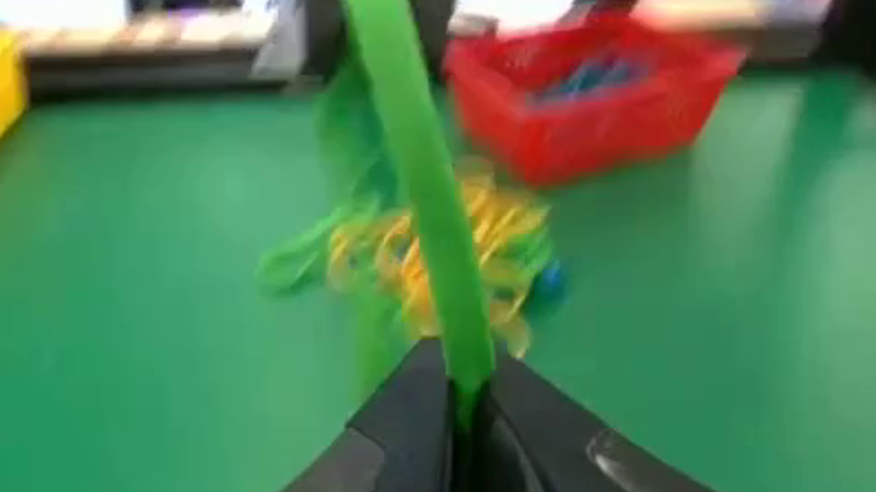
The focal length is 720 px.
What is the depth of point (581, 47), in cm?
49.7
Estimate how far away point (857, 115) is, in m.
0.48
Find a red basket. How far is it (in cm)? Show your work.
Pixel: (563, 140)
Opposite edges: (462, 121), (739, 64)
Apparent span = √((739 − 462)² + (121 − 64)²) = 283 px
True span ≈ 16.5 cm
Depth = focal length × true span / apparent span = 720 × 16.5 / 283 = 42.0 cm
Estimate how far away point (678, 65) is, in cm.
46.3
